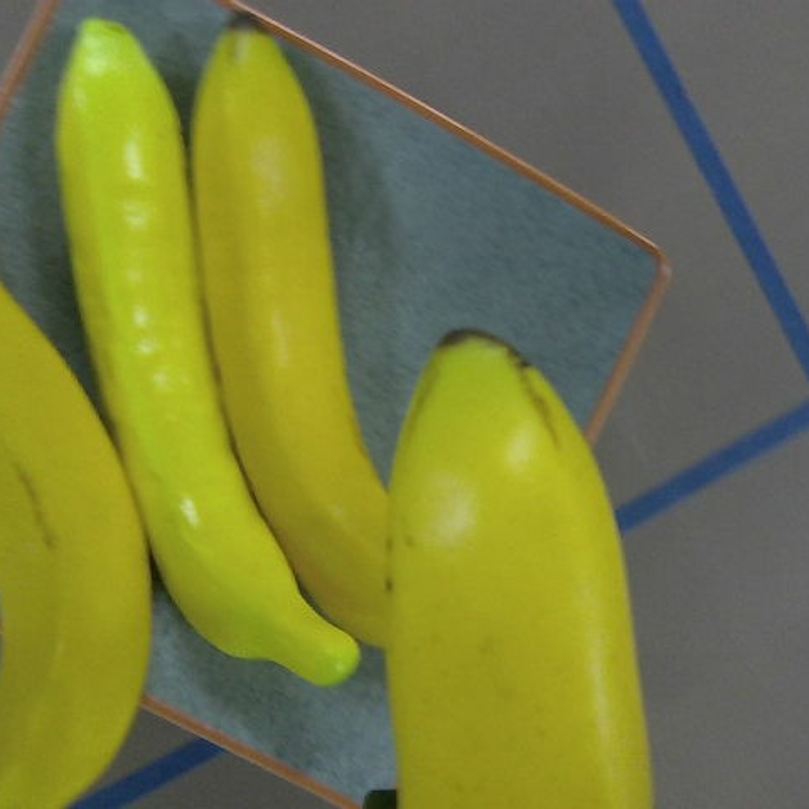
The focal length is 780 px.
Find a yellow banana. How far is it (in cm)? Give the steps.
Position in the image: (511, 658)
Edge pixels: (393, 583), (622, 564)
Apparent size = sqrt((622 - 393)^2 + (583 - 564)^2) = 230 px
Real size ≈ 3.7 cm
Distance = focal length * real size / apparent size = 780 * 3.7 / 230 = 12.5 cm
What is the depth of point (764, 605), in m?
0.278
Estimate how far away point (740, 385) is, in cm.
28.4
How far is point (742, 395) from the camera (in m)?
0.283
